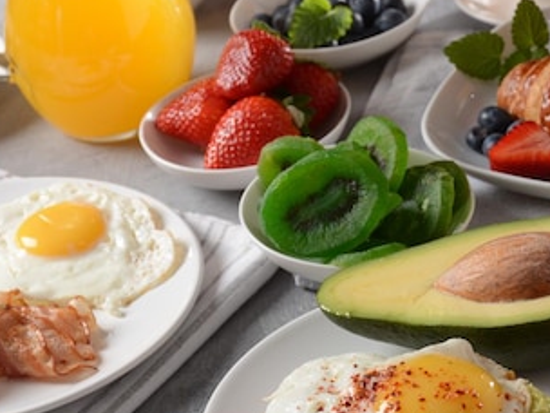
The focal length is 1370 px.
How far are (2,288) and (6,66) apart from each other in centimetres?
57

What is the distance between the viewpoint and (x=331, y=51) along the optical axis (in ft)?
7.42

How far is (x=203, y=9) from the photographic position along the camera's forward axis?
8.74 ft

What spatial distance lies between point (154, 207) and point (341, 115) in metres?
0.38

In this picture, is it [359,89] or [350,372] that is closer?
[350,372]

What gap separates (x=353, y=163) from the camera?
1.73 metres

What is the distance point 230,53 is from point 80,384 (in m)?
0.71

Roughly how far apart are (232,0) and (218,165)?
721 millimetres

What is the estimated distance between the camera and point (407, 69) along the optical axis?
7.58 feet

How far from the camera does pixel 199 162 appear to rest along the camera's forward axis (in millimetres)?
2134

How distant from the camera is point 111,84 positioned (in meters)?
2.18

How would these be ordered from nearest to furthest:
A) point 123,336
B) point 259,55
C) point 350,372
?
point 350,372
point 123,336
point 259,55

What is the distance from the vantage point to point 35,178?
2082 millimetres

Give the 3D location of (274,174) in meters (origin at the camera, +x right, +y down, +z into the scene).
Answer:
(0.00, -0.04, 1.84)

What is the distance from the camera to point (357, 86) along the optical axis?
2.33 meters

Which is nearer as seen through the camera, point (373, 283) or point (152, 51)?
point (373, 283)

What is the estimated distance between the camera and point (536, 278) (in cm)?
145

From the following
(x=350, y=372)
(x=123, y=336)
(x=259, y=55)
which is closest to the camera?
(x=350, y=372)

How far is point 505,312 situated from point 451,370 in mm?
123

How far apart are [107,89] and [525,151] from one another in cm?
69

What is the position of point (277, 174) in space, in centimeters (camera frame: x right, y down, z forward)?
(0, -4, 183)

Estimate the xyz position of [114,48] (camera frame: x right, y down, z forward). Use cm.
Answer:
(-25, -25, 215)
